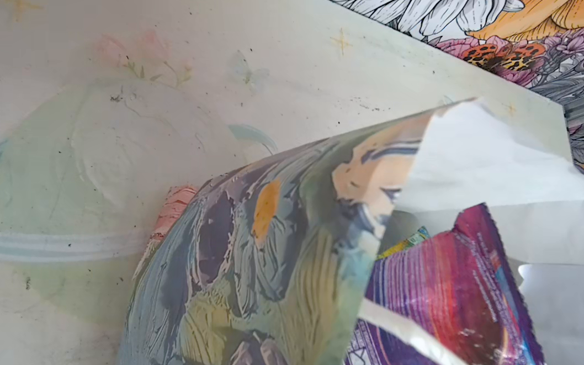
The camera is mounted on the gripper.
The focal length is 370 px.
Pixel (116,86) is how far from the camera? 12.7 in
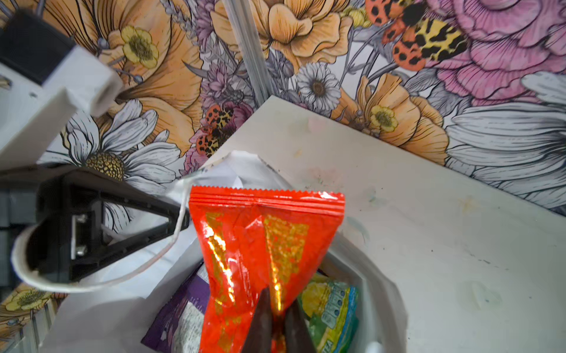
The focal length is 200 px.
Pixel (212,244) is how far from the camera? 4.0 in
